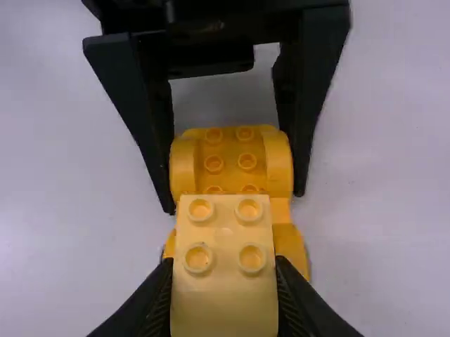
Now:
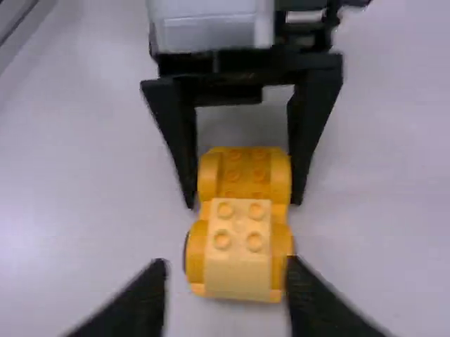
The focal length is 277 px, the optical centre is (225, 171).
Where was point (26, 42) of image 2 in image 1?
out of view
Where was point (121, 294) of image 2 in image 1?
on the gripper
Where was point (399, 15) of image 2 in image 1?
out of view
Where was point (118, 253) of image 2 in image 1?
[68, 282]
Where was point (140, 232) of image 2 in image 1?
[96, 250]
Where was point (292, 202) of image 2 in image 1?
[294, 193]
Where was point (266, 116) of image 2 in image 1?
[249, 86]
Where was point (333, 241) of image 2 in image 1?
[349, 240]
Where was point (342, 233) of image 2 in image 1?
[358, 229]
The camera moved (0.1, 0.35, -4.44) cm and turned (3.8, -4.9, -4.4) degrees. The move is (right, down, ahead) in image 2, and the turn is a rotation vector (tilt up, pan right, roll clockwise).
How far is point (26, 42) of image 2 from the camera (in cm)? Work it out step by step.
In image 1: out of view, so can't triangulate
Depth by eye ≈ 31.4 cm
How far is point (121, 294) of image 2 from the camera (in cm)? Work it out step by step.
In image 1: it moves with the camera, so can't triangulate
Depth by eye ≈ 6.7 cm
